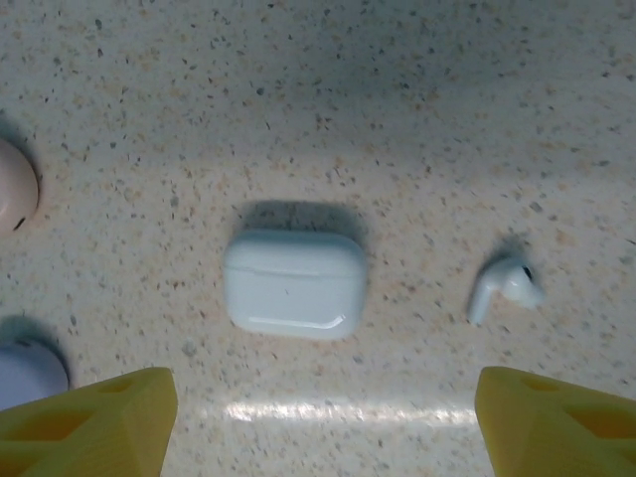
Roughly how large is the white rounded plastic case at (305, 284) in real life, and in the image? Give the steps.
Physical span ~ 5.7 cm
Edge pixels: (225, 279), (365, 289)
Apparent span = sqrt((365 - 225)**2 + (289 - 279)**2) = 140 px
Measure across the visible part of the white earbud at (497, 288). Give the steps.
Physical span ~ 2.4 cm
Edge pixels: (472, 296), (533, 279)
Apparent span = sqrt((533 - 472)**2 + (296 - 279)**2) = 63 px
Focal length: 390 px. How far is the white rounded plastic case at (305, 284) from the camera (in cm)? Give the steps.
Depth = focal length * physical span / apparent span = 390 * 5.7 / 140 = 15.9 cm
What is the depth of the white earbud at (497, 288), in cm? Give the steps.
Depth = focal length * physical span / apparent span = 390 * 2.4 / 63 = 14.9 cm
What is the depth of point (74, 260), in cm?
19.2
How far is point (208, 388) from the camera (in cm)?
19.0
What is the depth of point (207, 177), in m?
0.174
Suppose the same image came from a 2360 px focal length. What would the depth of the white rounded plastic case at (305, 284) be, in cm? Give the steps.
Depth = focal length * physical span / apparent span = 2360 * 5.7 / 140 = 96.1 cm
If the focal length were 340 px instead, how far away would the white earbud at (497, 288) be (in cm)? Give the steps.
Depth = focal length * physical span / apparent span = 340 * 2.4 / 63 = 13.0 cm
